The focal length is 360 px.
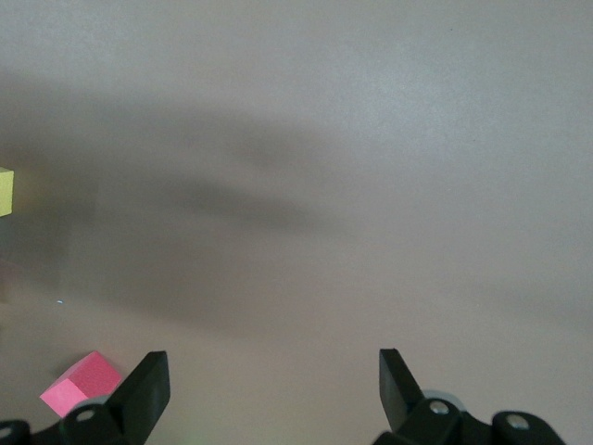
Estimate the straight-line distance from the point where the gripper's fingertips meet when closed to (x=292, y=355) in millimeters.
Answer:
356

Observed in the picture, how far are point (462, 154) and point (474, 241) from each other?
107 mm

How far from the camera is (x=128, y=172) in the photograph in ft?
1.46

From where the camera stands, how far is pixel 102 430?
95 mm

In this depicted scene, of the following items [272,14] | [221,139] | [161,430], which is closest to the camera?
[272,14]

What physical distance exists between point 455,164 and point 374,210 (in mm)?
104

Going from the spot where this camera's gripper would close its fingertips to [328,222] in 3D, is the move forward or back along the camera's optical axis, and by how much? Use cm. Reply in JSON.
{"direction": "forward", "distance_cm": 27.5}

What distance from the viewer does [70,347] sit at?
0.53 m

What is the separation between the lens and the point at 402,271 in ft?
1.47

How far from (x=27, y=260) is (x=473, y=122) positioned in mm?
600

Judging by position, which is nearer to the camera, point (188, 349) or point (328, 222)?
point (328, 222)

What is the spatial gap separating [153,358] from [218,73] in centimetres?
34.4

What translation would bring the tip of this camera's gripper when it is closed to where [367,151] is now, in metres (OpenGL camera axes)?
(0.090, 0.143, -0.247)

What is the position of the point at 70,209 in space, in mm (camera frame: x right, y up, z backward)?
(-298, 18, -465)

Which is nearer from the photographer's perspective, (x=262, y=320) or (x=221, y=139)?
(x=221, y=139)

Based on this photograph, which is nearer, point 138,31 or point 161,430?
point 138,31

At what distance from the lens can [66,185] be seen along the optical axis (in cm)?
45.6

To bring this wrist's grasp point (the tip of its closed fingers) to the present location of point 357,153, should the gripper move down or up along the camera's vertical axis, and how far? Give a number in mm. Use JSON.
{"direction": "up", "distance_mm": 141}

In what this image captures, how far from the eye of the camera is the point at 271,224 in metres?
0.45

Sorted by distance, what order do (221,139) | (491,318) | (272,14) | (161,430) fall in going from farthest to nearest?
(161,430), (491,318), (221,139), (272,14)

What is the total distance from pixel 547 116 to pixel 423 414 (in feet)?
1.32

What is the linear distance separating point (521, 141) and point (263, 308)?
36.8 cm

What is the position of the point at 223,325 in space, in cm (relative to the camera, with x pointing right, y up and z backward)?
(-10.3, -14.1, -49.4)

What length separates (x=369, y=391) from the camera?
50.5 cm

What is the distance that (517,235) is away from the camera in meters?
0.42

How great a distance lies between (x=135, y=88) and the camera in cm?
41.4

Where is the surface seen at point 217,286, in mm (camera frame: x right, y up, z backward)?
(-108, -83, -477)
